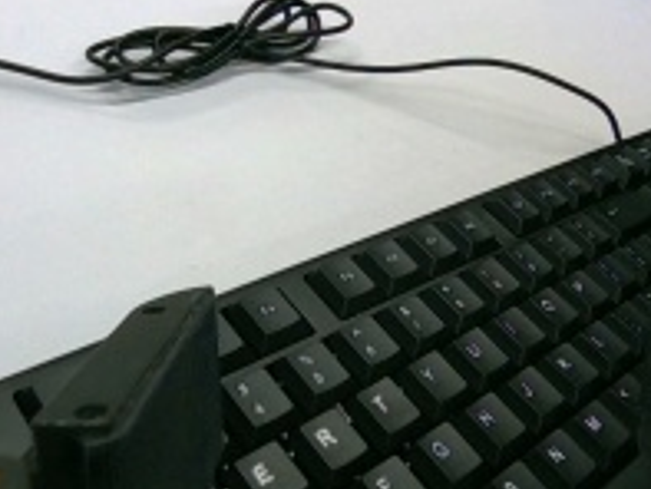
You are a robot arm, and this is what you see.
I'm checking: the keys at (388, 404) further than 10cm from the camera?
Yep.
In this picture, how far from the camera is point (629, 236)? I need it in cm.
27.5
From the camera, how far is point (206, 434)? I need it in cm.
9.6
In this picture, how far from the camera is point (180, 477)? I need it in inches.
3.3
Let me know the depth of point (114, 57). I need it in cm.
30.2
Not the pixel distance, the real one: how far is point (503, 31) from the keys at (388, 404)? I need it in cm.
32.3
